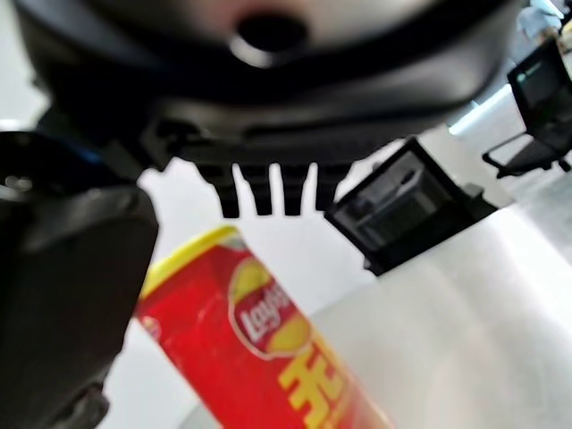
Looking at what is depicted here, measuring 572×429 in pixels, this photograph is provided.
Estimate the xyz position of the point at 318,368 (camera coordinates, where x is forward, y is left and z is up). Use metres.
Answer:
(0.142, -0.017, -0.075)

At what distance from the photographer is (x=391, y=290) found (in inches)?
18.79

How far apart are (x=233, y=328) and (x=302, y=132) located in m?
0.11

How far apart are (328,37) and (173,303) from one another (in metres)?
0.13

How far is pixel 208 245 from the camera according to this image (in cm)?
15.1

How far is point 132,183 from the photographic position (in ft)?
0.26

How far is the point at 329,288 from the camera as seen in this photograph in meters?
1.19

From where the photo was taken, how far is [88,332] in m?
0.08

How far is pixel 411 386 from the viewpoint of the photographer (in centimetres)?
24.8

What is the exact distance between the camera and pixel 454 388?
0.685 feet

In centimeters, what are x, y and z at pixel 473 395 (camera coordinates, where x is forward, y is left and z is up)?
(19.1, -13.3, -12.0)

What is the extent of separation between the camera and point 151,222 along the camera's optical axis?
79 millimetres

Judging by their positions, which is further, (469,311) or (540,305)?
(469,311)

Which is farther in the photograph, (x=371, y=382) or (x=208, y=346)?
(x=371, y=382)

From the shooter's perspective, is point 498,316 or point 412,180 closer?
point 498,316

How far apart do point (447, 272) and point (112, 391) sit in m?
0.73

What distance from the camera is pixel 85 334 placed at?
76 mm

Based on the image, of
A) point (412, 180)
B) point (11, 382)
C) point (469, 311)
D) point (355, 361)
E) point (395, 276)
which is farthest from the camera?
point (412, 180)

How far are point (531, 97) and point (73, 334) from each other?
178.8 cm

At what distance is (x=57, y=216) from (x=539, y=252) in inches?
13.98

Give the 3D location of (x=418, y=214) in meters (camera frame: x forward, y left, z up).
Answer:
(1.058, -0.521, 0.044)

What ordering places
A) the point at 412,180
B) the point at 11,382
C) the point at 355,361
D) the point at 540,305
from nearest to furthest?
the point at 11,382
the point at 540,305
the point at 355,361
the point at 412,180

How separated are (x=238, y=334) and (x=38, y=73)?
0.12 metres
